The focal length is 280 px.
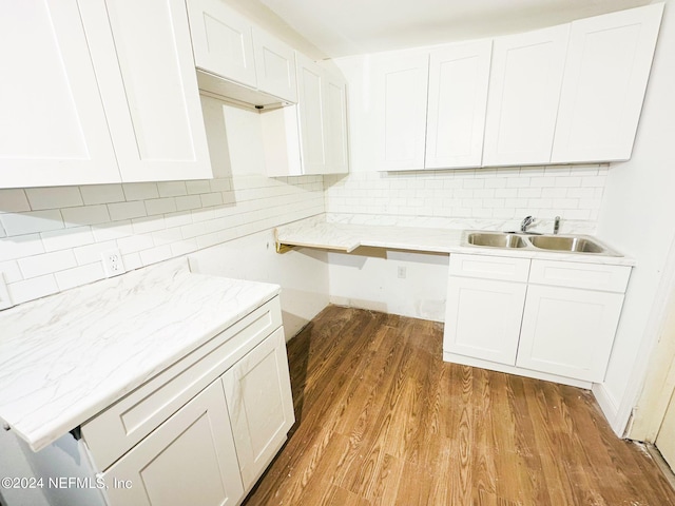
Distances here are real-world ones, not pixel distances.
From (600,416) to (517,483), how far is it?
2.55ft

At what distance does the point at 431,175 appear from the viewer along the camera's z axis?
2451 mm

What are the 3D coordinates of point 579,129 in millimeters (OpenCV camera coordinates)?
(1479, -757, 1733)

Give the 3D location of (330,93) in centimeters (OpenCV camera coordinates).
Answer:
(-5, -125, 222)

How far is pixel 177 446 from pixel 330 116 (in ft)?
7.26

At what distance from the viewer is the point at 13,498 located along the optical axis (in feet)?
3.36

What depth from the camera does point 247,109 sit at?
1.88m

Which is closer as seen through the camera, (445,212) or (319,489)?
(319,489)

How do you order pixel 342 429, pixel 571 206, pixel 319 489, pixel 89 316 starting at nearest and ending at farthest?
pixel 89 316
pixel 319 489
pixel 342 429
pixel 571 206

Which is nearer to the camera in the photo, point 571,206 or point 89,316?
point 89,316

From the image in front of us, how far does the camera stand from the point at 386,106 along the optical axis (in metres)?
2.18

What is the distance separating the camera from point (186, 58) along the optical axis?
1.14 meters

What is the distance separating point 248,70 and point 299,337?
6.70 feet

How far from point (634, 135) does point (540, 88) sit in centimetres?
58

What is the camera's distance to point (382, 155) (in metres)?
2.29

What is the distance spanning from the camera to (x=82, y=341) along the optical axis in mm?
957

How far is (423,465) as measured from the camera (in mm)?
1420

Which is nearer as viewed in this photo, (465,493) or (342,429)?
(465,493)

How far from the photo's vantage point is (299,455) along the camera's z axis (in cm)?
149

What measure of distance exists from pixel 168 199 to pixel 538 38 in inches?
91.5

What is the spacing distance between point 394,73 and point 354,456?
250 centimetres

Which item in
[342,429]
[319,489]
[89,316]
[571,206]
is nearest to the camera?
[89,316]

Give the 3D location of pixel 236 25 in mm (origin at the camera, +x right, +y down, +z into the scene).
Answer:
(-479, -1081, 1349)
